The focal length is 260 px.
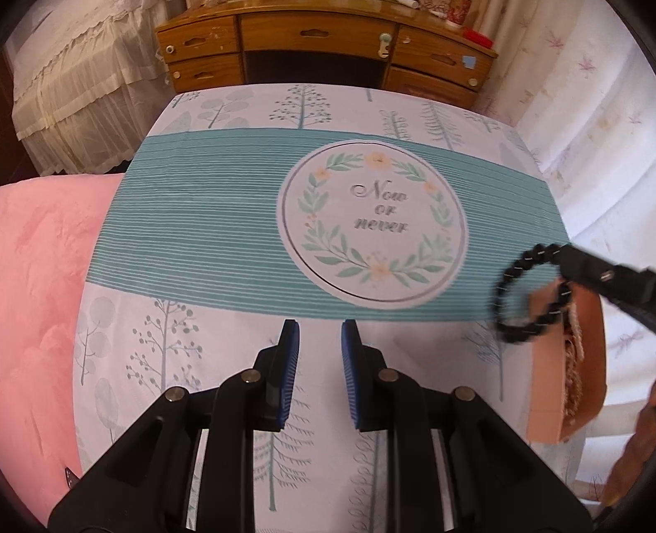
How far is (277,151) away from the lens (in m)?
0.272

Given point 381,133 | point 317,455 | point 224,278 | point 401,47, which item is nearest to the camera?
point 317,455

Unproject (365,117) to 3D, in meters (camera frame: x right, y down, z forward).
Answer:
(0.053, -0.206, 0.308)

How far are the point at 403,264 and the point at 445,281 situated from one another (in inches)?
1.79

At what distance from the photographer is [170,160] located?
260 mm

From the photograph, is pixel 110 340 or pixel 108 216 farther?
pixel 108 216

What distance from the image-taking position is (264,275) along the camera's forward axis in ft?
0.708

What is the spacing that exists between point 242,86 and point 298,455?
49.4 centimetres

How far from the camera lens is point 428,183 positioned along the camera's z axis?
10.65 inches

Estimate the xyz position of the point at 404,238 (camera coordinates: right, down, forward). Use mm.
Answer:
(75, -27, 239)

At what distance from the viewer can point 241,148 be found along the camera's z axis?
0.889 feet

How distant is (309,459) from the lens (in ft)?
0.528

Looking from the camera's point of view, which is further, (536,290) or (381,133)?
(381,133)

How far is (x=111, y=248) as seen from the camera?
211 millimetres

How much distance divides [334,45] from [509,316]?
2.786 ft

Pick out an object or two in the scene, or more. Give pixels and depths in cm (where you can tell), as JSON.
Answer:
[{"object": "bracelet", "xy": [499, 290]}, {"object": "open peach-orange jewelry box", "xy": [548, 383]}, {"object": "pink blanket", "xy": [38, 288]}, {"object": "cloth", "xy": [212, 213], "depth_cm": 23.5}]

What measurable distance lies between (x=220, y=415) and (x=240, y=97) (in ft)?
1.345

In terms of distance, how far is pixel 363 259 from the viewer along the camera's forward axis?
0.228 metres
